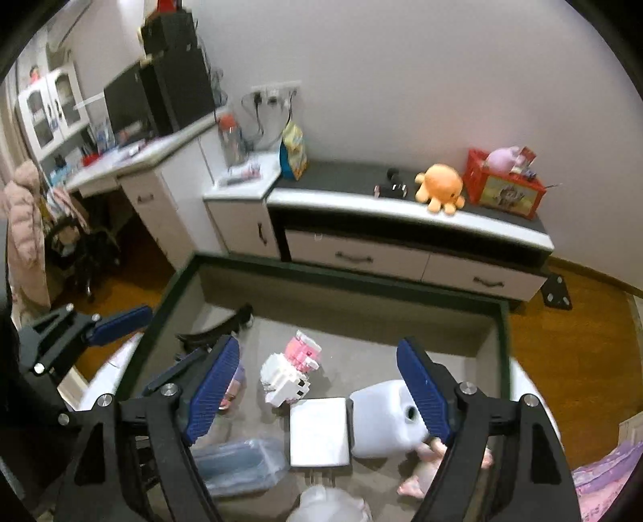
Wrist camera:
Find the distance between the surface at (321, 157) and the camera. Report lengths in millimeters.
1061 mm
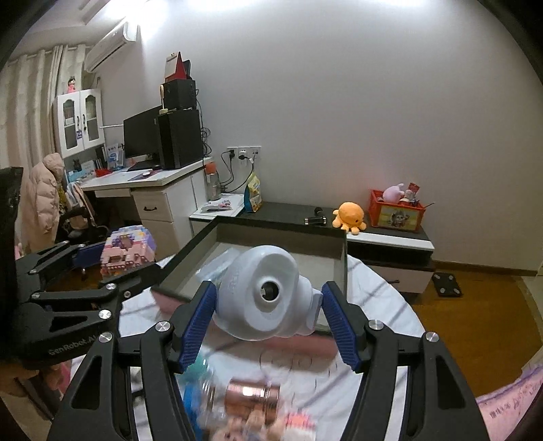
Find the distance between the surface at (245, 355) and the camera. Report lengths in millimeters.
231 mm
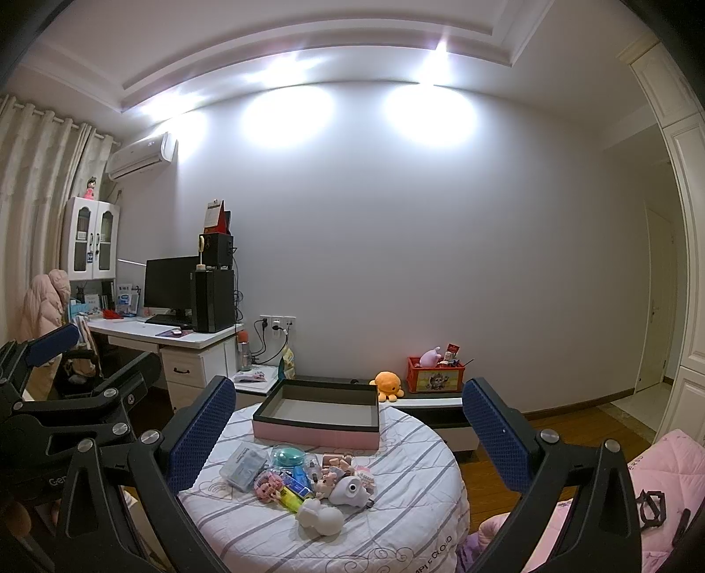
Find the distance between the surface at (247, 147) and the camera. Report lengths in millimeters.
1613 mm
